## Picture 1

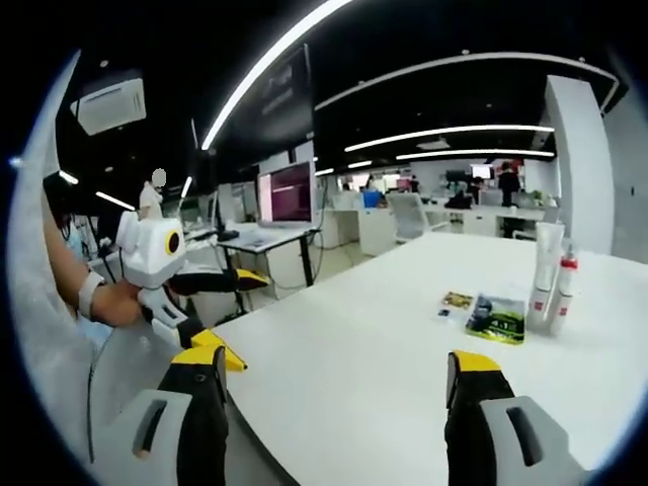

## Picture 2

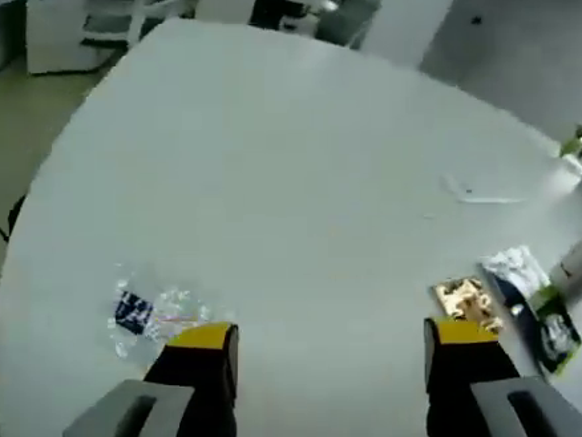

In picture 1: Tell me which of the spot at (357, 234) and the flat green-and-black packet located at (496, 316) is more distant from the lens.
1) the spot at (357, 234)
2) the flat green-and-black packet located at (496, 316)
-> 1) the spot at (357, 234)
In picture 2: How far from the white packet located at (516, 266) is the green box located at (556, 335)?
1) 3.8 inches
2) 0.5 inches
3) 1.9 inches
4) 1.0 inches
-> 1) 3.8 inches
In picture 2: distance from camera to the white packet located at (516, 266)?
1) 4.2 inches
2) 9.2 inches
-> 2) 9.2 inches
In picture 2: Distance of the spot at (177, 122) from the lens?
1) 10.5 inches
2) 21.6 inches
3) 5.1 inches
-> 1) 10.5 inches
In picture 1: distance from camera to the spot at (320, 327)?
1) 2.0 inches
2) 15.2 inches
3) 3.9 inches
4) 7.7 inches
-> 2) 15.2 inches
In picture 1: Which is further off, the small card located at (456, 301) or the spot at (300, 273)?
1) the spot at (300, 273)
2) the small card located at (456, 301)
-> 1) the spot at (300, 273)
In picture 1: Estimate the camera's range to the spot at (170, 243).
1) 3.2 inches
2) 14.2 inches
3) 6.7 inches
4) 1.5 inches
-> 3) 6.7 inches
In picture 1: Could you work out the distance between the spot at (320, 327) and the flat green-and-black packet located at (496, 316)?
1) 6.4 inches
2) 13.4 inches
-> 2) 13.4 inches
